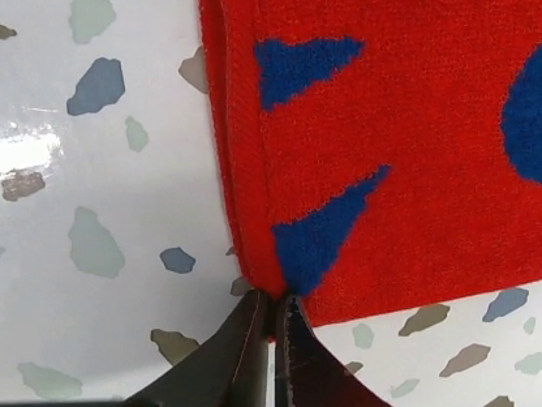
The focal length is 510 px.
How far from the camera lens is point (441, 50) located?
0.126 m

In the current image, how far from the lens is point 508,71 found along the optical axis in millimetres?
131

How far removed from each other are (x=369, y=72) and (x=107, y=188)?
2.77 inches

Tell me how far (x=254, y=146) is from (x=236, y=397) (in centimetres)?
6.6

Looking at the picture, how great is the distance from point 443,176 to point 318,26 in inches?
2.15

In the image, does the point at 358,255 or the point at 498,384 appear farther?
the point at 498,384

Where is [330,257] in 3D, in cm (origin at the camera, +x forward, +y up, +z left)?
(14.4, -1.5, -1.7)

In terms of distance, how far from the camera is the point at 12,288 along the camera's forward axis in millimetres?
133

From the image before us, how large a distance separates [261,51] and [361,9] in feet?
0.084

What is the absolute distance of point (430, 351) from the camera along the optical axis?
0.177 meters

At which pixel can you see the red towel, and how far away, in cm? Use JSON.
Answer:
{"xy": [461, 58], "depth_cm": 12.7}

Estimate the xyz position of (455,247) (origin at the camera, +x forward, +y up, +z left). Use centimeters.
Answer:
(15.1, -1.3, -5.6)

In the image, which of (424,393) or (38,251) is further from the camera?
(424,393)

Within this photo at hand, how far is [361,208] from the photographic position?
13.9cm

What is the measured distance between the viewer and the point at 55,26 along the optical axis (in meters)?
0.110

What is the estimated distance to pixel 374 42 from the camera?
122 mm

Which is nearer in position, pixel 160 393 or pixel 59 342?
pixel 160 393

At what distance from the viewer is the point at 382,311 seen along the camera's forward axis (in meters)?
0.157
